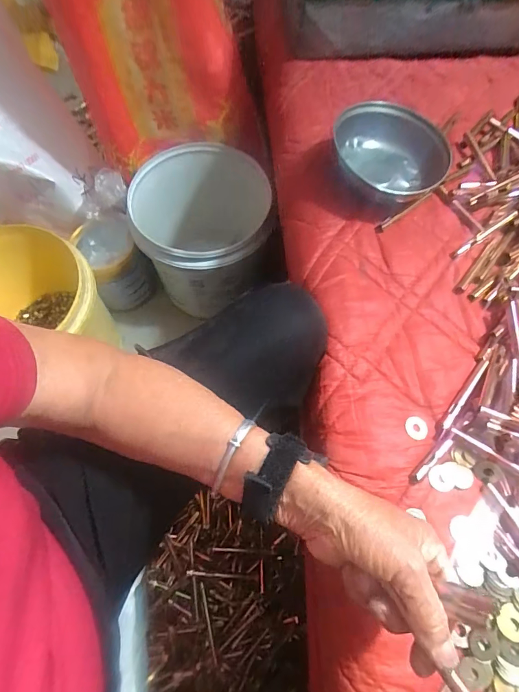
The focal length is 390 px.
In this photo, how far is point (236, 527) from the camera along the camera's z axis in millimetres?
628

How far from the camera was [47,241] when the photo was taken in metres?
0.693

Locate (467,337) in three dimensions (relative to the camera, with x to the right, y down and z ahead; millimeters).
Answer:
(224, -9, 419)

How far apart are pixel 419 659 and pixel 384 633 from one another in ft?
0.242

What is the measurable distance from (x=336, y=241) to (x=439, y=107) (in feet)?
1.059

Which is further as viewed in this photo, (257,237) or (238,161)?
(238,161)

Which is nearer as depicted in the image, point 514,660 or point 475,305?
point 514,660

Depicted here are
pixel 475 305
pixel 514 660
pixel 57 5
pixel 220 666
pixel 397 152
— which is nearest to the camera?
pixel 514 660

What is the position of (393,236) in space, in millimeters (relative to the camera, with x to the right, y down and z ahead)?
(156, -128, 455)

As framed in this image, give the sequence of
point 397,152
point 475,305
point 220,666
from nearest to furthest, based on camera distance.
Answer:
point 475,305
point 397,152
point 220,666

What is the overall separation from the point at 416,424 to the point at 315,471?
0.150 metres

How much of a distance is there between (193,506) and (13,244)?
0.574 metres

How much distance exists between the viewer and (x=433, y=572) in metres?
0.260

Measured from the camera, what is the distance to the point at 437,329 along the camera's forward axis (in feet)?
1.382

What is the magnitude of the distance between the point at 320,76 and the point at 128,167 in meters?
0.425

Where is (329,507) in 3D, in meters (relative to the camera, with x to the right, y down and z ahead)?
(0.047, 0.108, 0.260)

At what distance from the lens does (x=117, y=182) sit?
2.713 feet

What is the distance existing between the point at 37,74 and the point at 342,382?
1.083 m

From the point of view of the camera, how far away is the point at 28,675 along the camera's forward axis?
0.244 metres

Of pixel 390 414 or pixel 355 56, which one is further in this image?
pixel 355 56

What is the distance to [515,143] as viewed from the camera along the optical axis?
0.515 m

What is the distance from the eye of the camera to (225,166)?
32.95 inches

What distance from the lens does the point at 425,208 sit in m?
0.471
